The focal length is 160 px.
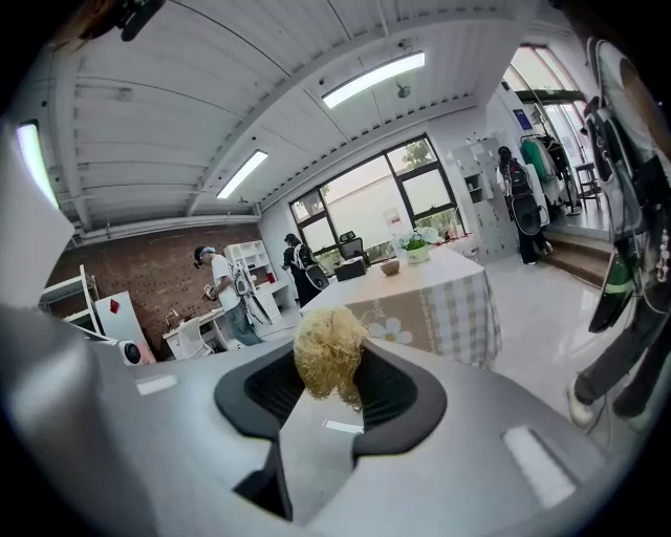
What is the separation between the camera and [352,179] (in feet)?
10.786

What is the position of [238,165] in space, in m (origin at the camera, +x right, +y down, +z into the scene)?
(-1.626, -1.637, 2.175)

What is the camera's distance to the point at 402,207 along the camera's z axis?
2989 millimetres

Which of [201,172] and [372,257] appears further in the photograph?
[372,257]

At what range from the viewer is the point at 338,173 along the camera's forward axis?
3.326m

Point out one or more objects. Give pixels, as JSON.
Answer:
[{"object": "shaggy yellow scrubber", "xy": [327, 361]}]

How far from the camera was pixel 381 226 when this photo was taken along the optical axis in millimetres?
3270

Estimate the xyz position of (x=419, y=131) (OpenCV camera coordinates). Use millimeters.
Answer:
(1664, -2551, 2332)

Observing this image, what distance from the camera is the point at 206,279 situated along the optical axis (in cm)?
270.2

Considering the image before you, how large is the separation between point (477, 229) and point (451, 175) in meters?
1.086

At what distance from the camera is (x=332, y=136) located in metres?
2.403

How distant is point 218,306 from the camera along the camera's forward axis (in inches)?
109.16

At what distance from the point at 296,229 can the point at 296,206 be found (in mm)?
627

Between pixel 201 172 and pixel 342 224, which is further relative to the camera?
pixel 342 224

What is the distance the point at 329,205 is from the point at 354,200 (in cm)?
62.3

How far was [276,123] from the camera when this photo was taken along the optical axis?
167.1 cm

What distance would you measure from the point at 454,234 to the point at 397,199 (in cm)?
130.2

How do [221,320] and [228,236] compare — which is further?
[228,236]
